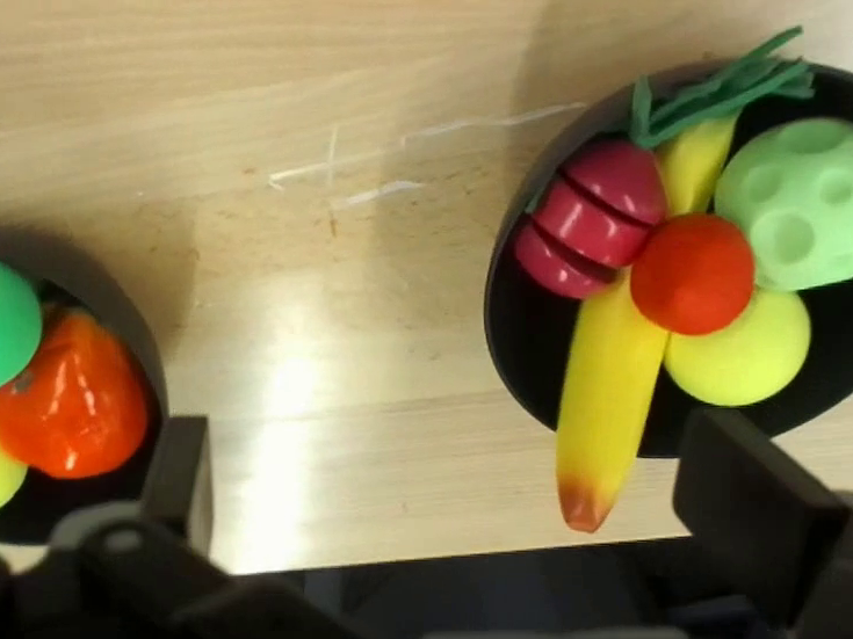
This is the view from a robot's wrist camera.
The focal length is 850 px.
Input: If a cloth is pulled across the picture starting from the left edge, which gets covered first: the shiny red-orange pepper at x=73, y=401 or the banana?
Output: The shiny red-orange pepper.
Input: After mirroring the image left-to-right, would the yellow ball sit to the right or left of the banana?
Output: Left.
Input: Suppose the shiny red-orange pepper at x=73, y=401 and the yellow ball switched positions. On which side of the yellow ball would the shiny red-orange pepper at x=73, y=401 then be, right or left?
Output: Right.
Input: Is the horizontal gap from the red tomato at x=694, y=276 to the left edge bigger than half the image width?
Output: Yes.
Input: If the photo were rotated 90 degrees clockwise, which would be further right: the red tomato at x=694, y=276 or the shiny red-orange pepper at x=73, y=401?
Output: The red tomato.
